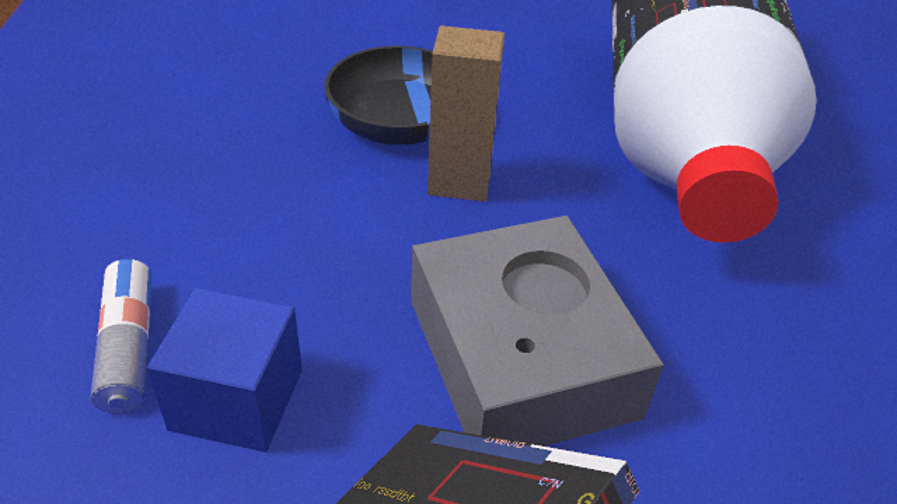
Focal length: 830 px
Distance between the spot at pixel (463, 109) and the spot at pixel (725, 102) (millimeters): 86
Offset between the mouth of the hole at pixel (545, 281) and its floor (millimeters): 6
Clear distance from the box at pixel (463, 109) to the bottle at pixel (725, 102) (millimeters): 43
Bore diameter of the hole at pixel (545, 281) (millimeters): 26
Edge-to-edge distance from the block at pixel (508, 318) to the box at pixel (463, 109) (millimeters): 40
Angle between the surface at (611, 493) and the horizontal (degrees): 53
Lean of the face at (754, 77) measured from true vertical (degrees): 55
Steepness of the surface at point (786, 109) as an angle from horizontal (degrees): 58
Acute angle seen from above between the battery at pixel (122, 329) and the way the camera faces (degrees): 14
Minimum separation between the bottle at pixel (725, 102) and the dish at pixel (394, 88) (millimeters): 56
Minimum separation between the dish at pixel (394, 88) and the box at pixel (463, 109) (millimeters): 6
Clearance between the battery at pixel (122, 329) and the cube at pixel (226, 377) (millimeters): 8
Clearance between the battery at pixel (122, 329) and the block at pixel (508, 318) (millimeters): 82
